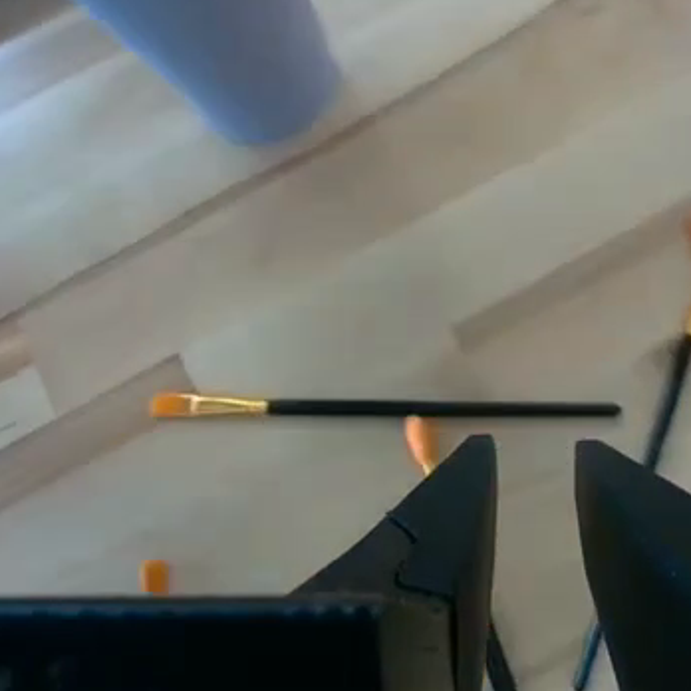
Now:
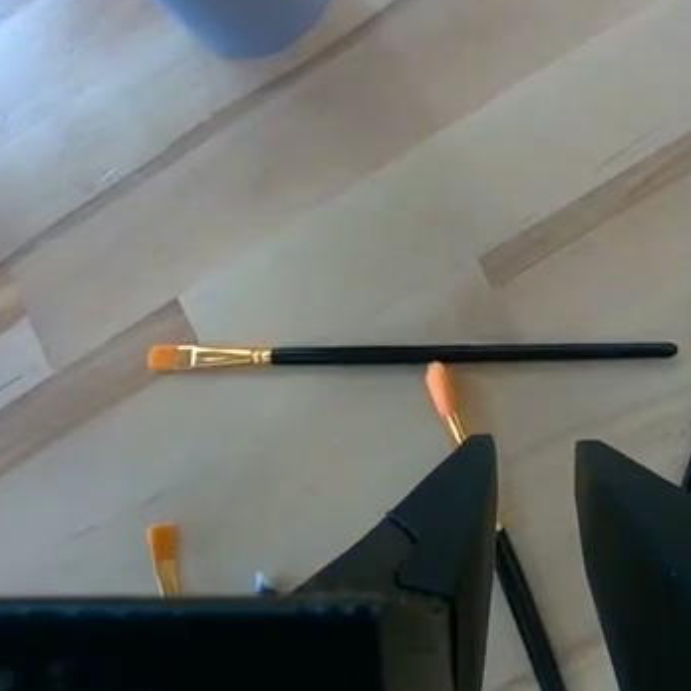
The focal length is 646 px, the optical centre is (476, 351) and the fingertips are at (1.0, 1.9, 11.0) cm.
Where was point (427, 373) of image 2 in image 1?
[407, 425]
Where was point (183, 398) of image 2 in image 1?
[181, 443]
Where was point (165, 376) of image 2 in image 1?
[165, 422]
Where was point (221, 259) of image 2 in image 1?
[222, 319]
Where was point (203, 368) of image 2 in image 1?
[202, 415]
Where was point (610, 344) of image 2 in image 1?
[563, 403]
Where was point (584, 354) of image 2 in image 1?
[541, 411]
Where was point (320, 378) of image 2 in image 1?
[310, 428]
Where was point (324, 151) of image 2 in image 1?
[321, 229]
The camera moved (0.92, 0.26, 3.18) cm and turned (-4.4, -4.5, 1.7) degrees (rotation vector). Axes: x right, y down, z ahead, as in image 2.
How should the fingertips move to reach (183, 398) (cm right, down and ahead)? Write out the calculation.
Match in image 1: (181, 443)
Lens distortion: small
Without the rotation = (181, 443) rotated by (4.4, 4.5, -1.7) degrees = (244, 398)
Disparity in x = 244 - 183 = 61 px
Pixels from centre = 244 - 476 = -232 px
Depth = (focal length × move right - pixels from centre × move ahead) / disparity = (646 × 0.92 - (-232) × 3.18) / 61 = (594.32 - (-737.76)) / 61 = 1332.08 / 61 = 21.8 cm
Right of the camera = (x - centre x) × depth / focal length = (183 - 476) × 21.8 / 646 = -9.9 cm
Down from the camera = (y - centre y) × depth / focal length = (398 - 351) × 21.8 / 646 = 1.6 cm
Offset = (right, down, depth) - fingertips = (-9.9, 1.6, 21.8) - (1.0, 1.9, 11.0) = (-10.9, -0.3, 10.8) cm
If I closed now, would that point be between the fingertips? no
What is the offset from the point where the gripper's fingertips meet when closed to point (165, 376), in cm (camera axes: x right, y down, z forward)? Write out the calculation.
Match in image 1: (165, 422)
Lens distortion: small
Without the rotation = (165, 422) rotated by (4.4, 4.5, -1.7) degrees = (228, 379)
Disparity in x = 228 - 165 = 63 px
Pixels from centre = 228 - 476 = -248 px
Depth = (focal length × move right - pixels from centre × move ahead) / disparity = (646 × 0.92 - (-248) × 3.18) / 63 = (594.32 - (-788.64)) / 63 = 1382.96 / 63 = 22.0 cm
Right of the camera = (x - centre x) × depth / focal length = (165 - 476) × 22.0 / 646 = -10.6 cm
Down from the camera = (y - centre y) × depth / focal length = (376 - 351) × 22.0 / 646 = 0.9 cm
Offset = (right, down, depth) - fingertips = (-10.6, 0.9, 22.0) - (1.0, 1.9, 11.0) = (-11.6, -1.0, 11.0) cm
If I closed now, would that point be between the fingertips? no
